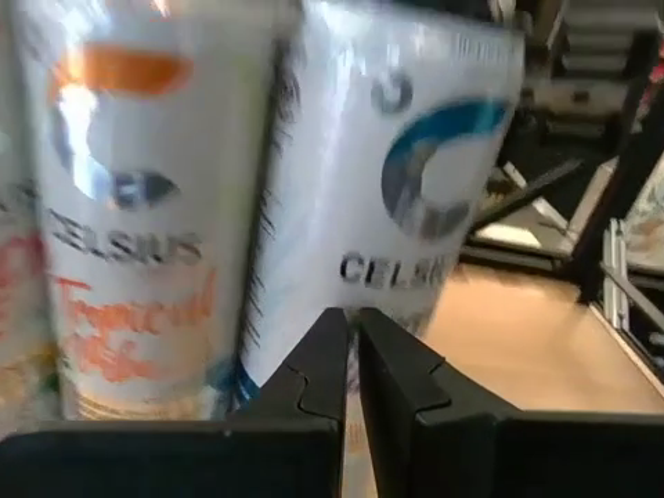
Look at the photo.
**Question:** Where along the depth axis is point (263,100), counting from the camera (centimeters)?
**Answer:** 10.7 centimetres

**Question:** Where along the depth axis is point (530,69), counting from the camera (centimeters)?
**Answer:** 19.2 centimetres

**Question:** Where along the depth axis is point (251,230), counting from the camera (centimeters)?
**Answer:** 12.9 centimetres

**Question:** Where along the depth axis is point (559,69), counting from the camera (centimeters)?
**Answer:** 18.7 centimetres

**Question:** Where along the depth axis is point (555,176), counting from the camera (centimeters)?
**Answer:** 62.2 centimetres

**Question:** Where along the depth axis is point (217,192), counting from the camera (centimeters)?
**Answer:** 10.8 centimetres

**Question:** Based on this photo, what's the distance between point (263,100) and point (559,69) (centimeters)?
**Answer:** 14.0 centimetres

